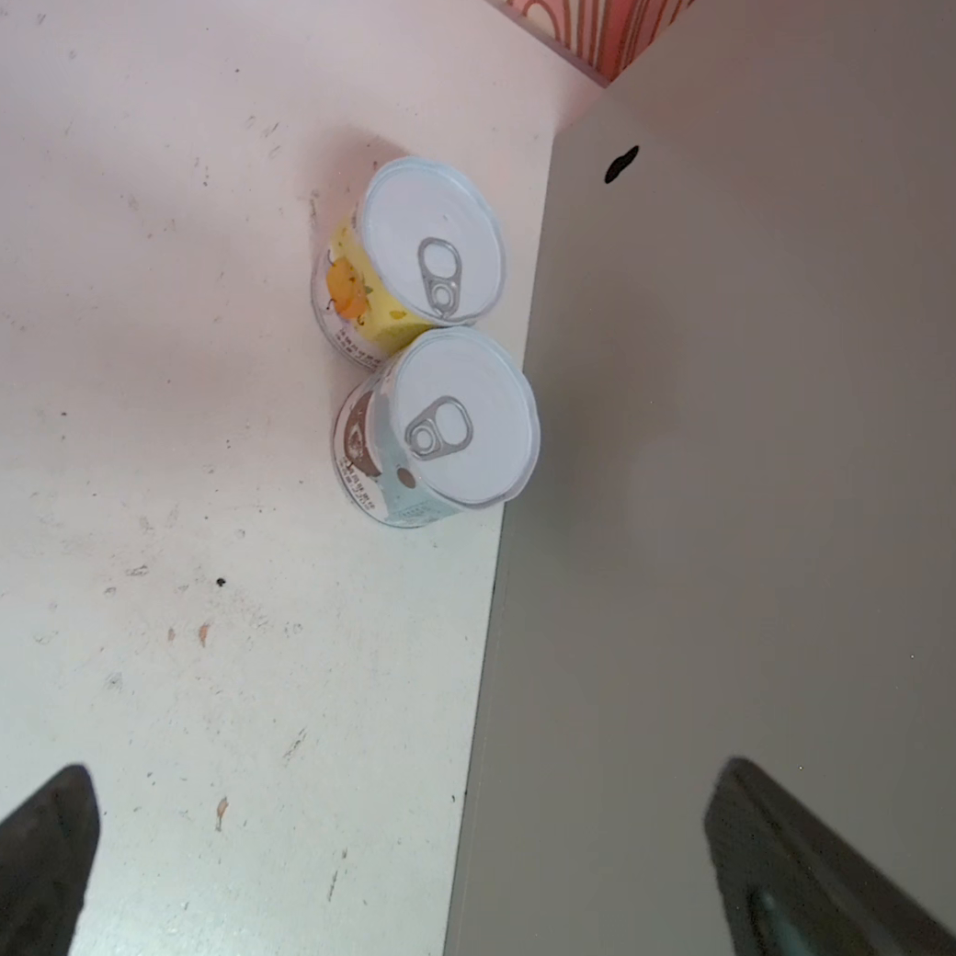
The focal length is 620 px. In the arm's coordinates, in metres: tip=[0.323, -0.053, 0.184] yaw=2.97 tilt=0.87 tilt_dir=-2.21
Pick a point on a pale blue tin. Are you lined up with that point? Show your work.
Pale blue tin: at (464, 417)
Where the gripper would land if it went straight down: (181, 711)
Offset right in the picture ≈ 0.094 m
Offset up in the picture ≈ 0.108 m
Picture right, in the arm's axes = (cos(yaw), sin(yaw)) = (cos(2.97), sin(2.97)) = (-0.985, 0.171)
Picture up, in the arm's axes = (-sin(yaw), cos(yaw)) = (-0.171, -0.985)
Move = offset right · picture right + offset up · picture up = 0.094 · (-0.985, 0.171) + 0.108 · (-0.171, -0.985) = (-0.111, -0.090) m
Goal = tip + move = (0.323, -0.053) + (-0.111, -0.090) = (0.212, -0.143) m
Length of the move = √((-0.111)² + (-0.090)²) = 0.143 m
Lined up (within 0.02 m)? 0.143 ≥ 0.02, so no
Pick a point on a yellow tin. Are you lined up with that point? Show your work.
Yellow tin: at (432, 258)
Where the gripper would land if it went straight down: (181, 711)
Offset right in the picture ≈ 0.079 m
Offset up in the picture ≈ 0.174 m
Picture right, in the arm's axes = (cos(yaw), sin(yaw)) = (cos(2.97), sin(2.97)) = (-0.985, 0.171)
Picture up, in the arm's axes = (-sin(yaw), cos(yaw)) = (-0.171, -0.985)
Move = offset right · picture right + offset up · picture up = 0.079 · (-0.985, 0.171) + 0.174 · (-0.171, -0.985) = (-0.108, -0.158) m
Goal = tip + move = (0.323, -0.053) + (-0.108, -0.158) = (0.215, -0.211) m
Length of the move = √((-0.108)² + (-0.158)²) = 0.191 m
Lined up (within 0.02 m)? 0.191 ≥ 0.02, so no
